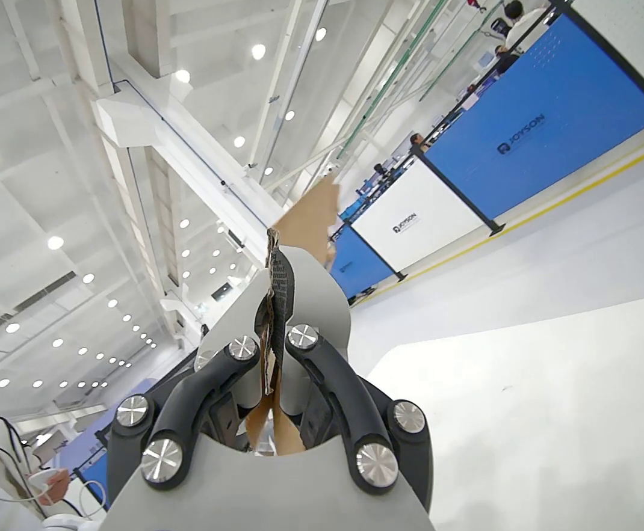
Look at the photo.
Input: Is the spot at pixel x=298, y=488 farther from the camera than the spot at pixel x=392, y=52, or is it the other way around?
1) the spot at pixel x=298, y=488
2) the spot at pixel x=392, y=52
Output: 2)
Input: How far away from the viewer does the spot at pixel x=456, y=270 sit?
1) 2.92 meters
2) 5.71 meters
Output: 1)
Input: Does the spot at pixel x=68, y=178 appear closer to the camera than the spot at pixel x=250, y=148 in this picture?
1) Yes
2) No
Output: 1)
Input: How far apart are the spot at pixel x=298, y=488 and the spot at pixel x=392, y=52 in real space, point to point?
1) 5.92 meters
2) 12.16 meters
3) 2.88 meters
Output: 1)
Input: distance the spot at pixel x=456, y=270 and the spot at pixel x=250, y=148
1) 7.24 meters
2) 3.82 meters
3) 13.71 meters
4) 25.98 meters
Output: 2)
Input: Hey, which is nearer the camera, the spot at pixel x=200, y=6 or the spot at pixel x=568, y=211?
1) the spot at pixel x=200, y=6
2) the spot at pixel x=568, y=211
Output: 2)
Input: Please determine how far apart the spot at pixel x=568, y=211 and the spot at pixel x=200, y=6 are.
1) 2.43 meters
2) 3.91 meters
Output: 2)
